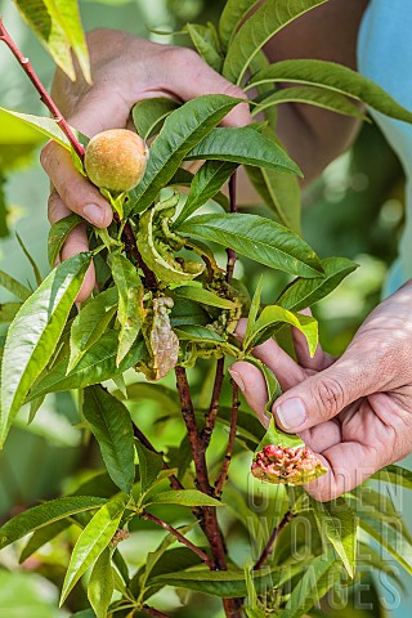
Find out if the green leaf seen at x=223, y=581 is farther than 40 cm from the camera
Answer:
Yes.
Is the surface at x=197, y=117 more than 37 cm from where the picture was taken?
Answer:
Yes.
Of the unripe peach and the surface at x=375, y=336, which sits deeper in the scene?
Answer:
The surface at x=375, y=336.
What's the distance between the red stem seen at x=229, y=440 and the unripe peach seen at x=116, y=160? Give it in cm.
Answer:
22.1 cm.
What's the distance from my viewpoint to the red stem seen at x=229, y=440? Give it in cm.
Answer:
92.8 cm.
